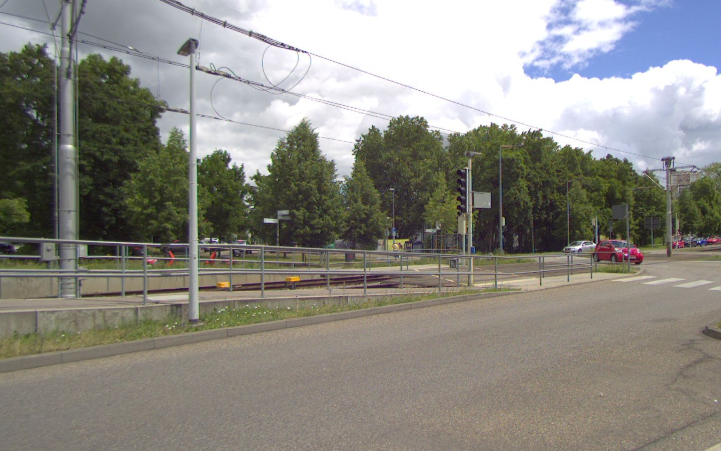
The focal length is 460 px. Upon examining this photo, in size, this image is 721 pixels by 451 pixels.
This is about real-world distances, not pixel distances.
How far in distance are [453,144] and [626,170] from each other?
28572 millimetres

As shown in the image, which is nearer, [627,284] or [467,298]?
[467,298]

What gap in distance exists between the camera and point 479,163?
54.1 metres

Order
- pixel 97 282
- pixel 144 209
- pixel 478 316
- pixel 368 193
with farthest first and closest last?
1. pixel 368 193
2. pixel 144 209
3. pixel 97 282
4. pixel 478 316

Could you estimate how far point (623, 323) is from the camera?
7.69 meters

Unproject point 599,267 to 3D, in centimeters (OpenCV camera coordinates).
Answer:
(1072, 182, 2030)

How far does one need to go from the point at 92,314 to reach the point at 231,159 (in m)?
33.4

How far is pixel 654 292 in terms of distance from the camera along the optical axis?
478 inches

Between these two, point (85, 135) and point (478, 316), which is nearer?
point (478, 316)

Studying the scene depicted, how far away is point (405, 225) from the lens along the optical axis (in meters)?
76.8

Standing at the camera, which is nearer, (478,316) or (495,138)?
(478,316)

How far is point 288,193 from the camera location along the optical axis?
98.9 ft

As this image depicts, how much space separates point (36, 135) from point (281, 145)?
14.2m

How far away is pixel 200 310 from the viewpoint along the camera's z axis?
296 inches

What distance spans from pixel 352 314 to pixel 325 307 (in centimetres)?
49

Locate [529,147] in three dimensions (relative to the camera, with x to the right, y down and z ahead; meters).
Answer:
(22.61, -9.95, 61.14)

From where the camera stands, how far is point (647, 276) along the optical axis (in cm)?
1653

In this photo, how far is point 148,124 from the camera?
31525 millimetres

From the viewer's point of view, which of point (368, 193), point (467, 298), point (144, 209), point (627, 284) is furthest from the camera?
point (368, 193)

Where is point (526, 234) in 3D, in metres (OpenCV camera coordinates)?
(22.54, 1.19, 61.76)

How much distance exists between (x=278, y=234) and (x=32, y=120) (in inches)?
617

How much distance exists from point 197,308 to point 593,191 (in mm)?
68598

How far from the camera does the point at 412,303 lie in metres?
9.44
